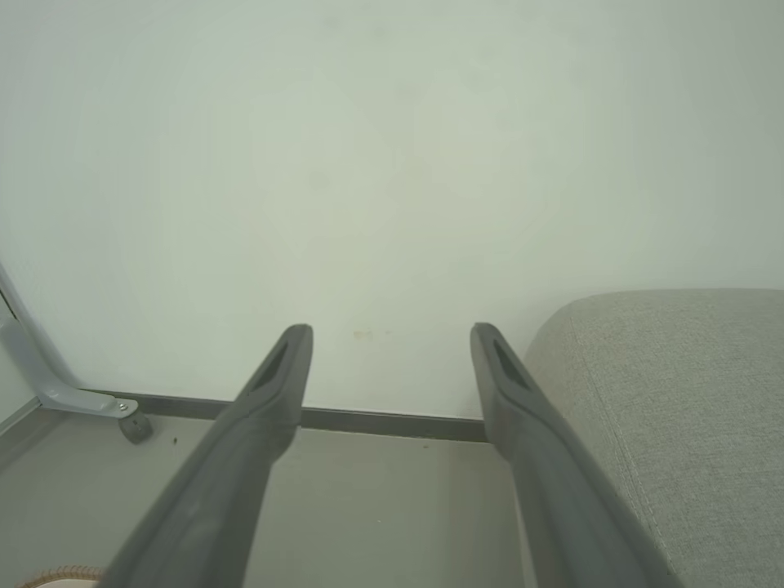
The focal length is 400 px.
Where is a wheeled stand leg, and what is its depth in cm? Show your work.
Position in the image: (63, 397)
Edge pixels: (4, 345), (143, 440)
Size in pixels = sqrt((143 - 4)^2 + (440 - 345)^2) = 168 px
True size: about 30.1 cm
Distance from the camera = focal length * true size / size in pixels = 400 * 30.1 / 168 = 71.7 cm
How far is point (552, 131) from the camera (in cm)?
43.3
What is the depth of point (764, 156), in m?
0.409
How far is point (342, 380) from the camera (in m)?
0.680
